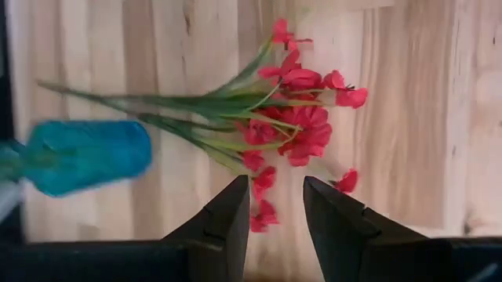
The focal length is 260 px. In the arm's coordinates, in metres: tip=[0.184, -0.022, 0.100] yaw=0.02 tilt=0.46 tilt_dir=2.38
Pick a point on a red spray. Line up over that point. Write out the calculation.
Red spray: at (294, 126)
Where the gripper would land: (309, 159)
Gap right in the image ≈ -0.011 m
Gap up in the image ≈ 0.026 m
Image right, in the arm's axes = (cos(yaw), sin(yaw)) = (cos(0.02), sin(0.02)) = (1.000, 0.020)
Image up, in the arm's axes = (-sin(yaw), cos(yaw)) = (-0.020, 1.000)
Move = gap right × image right + gap up × image up = -0.011 × (1.000, 0.020) + 0.026 × (-0.020, 1.000) = (-0.012, 0.026) m
New position = tip + move = (0.184, -0.022) + (-0.012, 0.026) = (0.172, 0.004) m
Length of the move = √((-0.012)² + 0.026²) = 0.029 m
Lined up before the move (within 0.02 m)? 0.029 ≥ 0.02, so no
